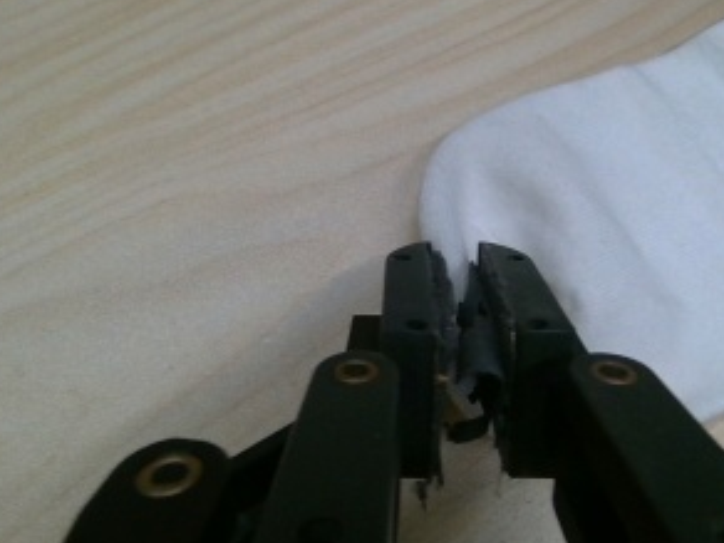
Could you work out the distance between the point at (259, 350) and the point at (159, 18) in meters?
0.089

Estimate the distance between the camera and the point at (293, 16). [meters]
0.140

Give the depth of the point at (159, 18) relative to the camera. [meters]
0.137

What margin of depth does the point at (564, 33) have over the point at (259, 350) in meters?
0.033

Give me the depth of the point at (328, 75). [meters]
0.133

